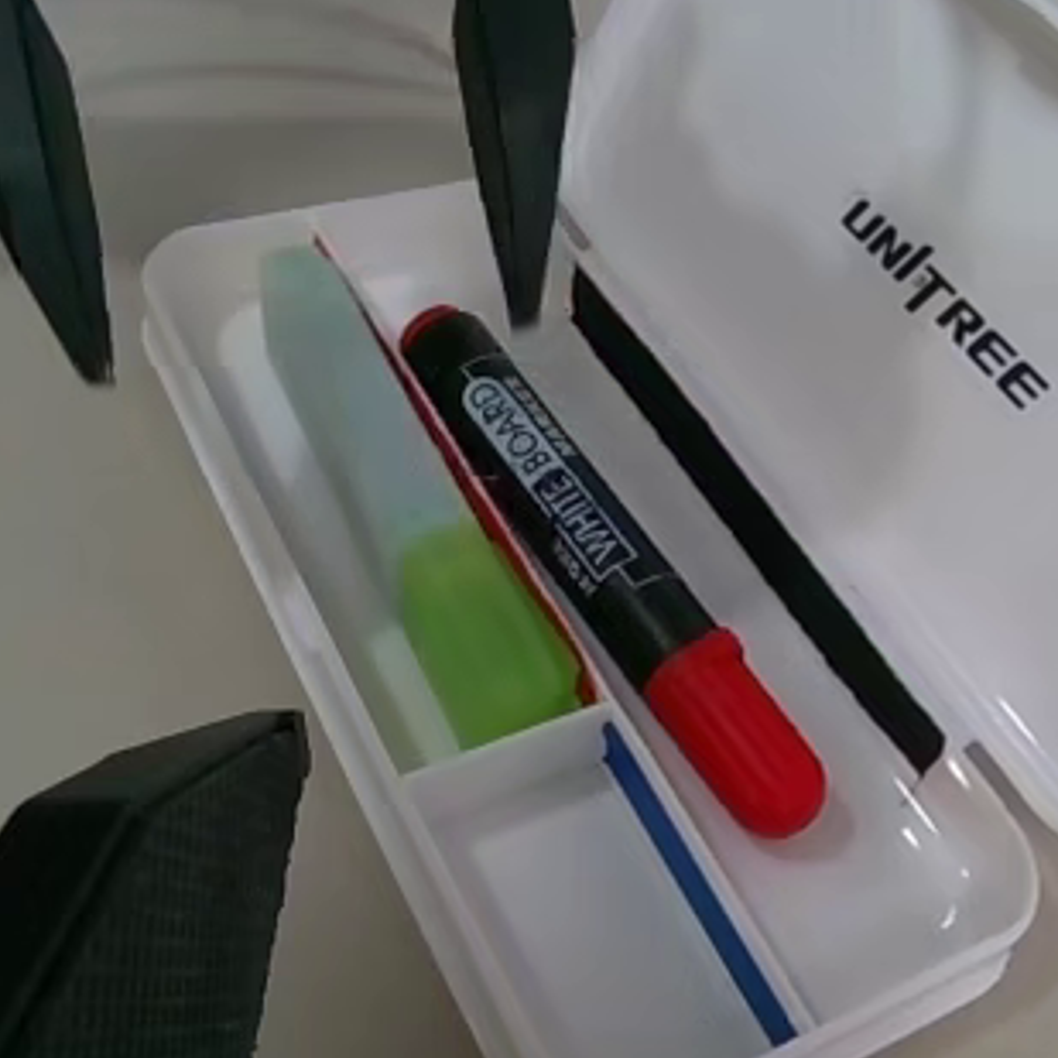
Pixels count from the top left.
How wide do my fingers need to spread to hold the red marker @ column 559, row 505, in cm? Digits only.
1.6
